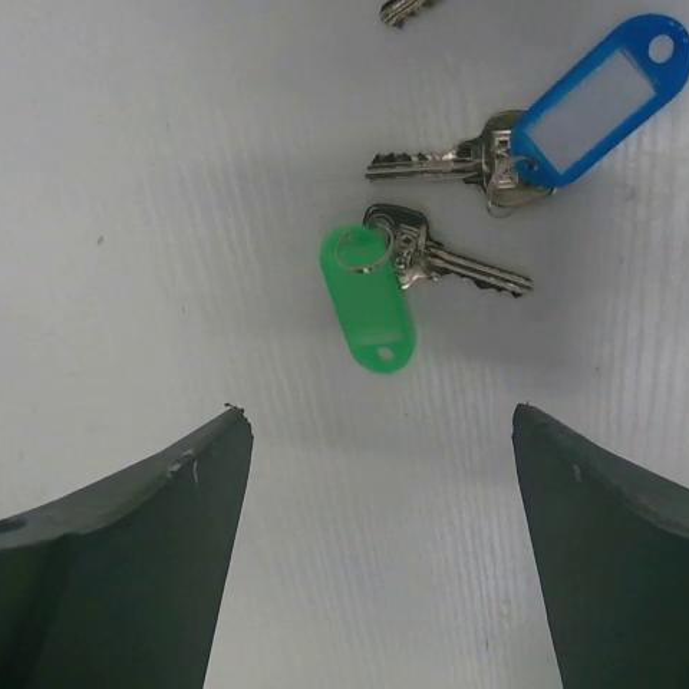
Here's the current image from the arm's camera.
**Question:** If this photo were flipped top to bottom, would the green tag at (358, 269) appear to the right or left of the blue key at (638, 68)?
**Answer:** Left.

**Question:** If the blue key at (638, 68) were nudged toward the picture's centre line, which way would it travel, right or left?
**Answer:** Left.

